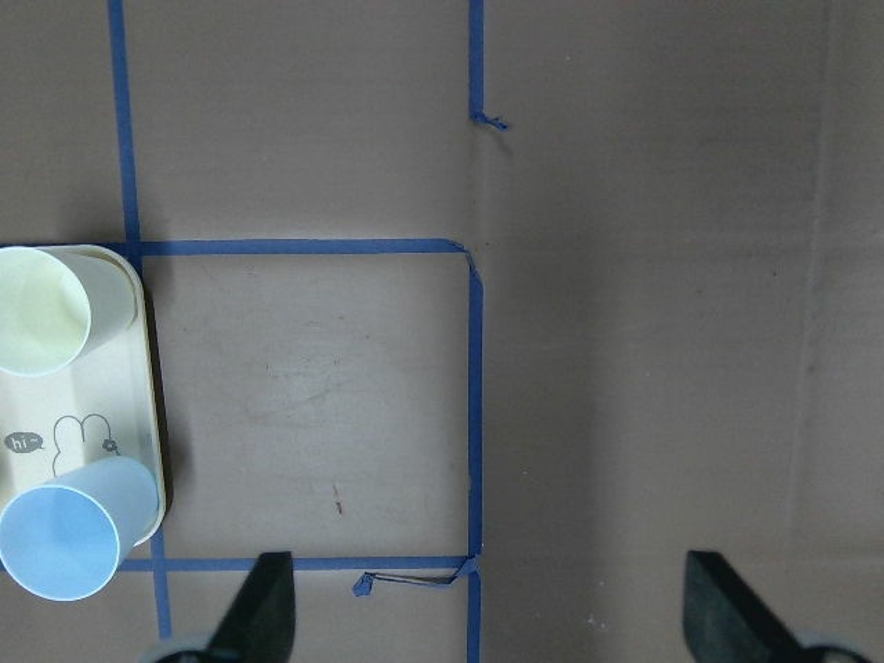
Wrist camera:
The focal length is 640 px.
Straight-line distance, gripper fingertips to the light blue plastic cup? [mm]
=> 408 mm.
